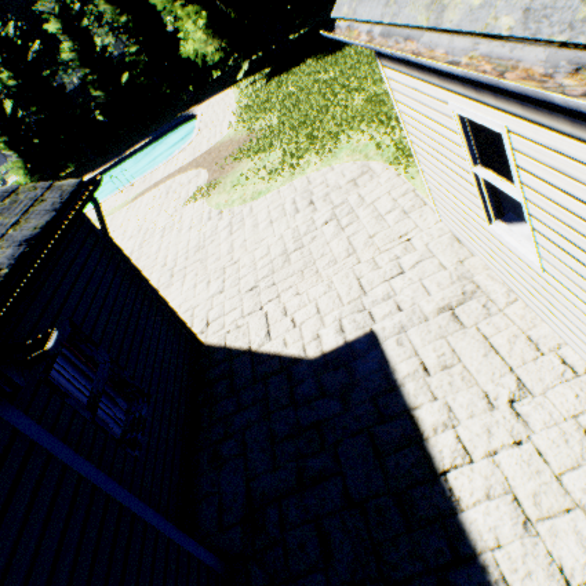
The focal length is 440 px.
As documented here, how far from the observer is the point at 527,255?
4.56m

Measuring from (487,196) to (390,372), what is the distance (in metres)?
2.35

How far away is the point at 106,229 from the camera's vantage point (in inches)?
260

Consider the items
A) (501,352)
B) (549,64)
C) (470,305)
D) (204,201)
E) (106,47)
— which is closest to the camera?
(549,64)

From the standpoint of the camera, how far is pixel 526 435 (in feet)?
14.3

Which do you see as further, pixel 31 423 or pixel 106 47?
pixel 106 47

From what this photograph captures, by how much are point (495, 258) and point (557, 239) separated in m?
1.92

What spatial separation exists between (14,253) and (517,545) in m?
5.42

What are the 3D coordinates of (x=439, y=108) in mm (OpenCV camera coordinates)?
(1547, -1976, 4729)

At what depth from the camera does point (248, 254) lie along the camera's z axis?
9.89m

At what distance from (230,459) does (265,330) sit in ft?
7.64

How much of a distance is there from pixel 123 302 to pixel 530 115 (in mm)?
5503

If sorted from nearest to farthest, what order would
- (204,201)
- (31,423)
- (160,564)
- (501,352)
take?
(31,423)
(160,564)
(501,352)
(204,201)

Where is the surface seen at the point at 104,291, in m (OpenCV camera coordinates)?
(-2.68, -0.03, 6.09)

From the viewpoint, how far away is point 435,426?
4849mm

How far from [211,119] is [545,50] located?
2445 centimetres

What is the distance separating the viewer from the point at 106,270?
21.0 ft

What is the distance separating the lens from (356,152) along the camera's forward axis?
11.2m

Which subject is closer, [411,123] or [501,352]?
[501,352]

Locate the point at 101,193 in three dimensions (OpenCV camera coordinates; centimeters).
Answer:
(-1434, -744, 3188)

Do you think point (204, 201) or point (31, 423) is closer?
point (31, 423)

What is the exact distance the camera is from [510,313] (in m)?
5.44

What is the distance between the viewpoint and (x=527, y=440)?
4.32m
